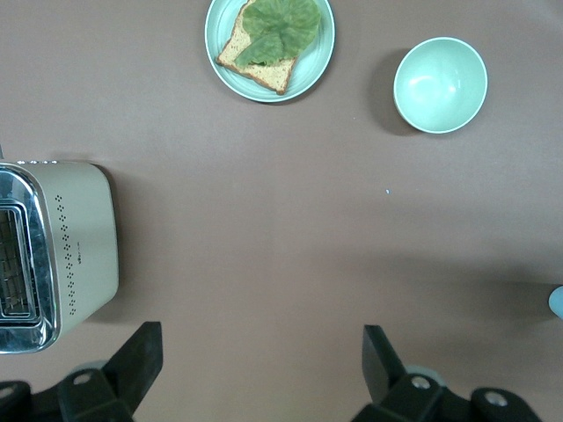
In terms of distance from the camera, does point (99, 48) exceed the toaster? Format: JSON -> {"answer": true}
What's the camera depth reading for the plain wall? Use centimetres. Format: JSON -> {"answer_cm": null}
